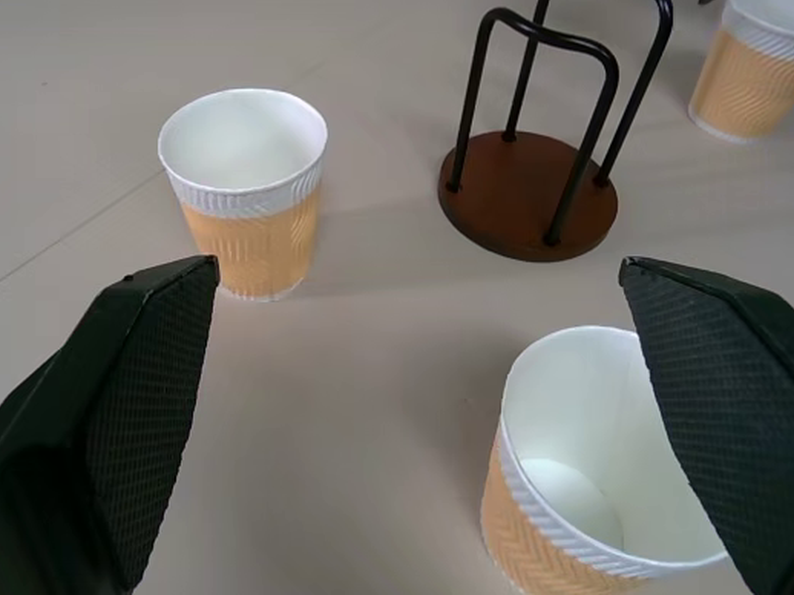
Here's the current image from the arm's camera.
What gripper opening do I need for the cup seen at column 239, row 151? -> 0.064 m
